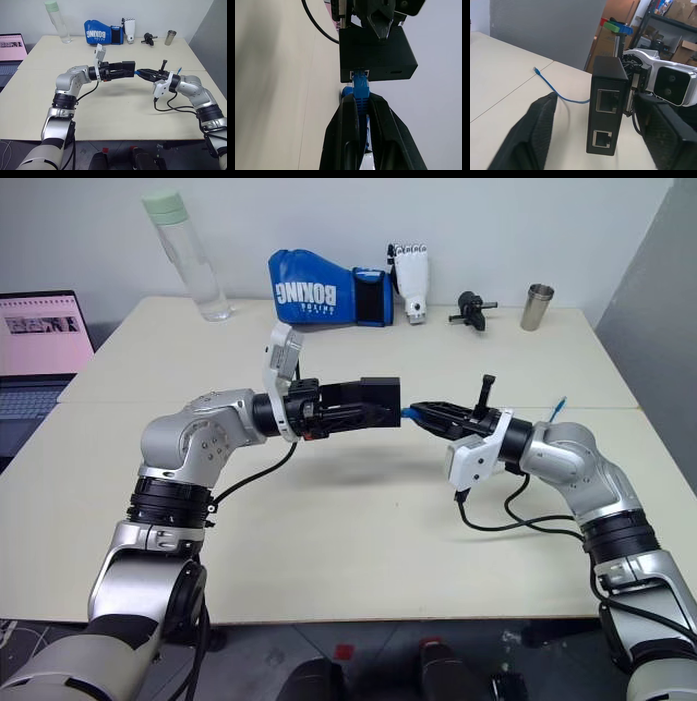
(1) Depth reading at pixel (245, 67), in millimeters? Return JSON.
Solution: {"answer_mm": 186}
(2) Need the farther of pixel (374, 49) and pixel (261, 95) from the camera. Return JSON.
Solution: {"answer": "pixel (261, 95)"}
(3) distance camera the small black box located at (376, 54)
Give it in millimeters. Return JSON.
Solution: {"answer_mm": 105}
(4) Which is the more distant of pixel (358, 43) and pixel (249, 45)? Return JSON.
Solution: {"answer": "pixel (249, 45)"}
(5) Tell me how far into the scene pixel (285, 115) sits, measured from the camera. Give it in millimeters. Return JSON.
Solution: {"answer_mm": 242}
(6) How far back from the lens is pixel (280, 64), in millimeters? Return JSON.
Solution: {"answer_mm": 256}
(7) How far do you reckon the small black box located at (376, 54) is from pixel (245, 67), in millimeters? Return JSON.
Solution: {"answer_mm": 179}
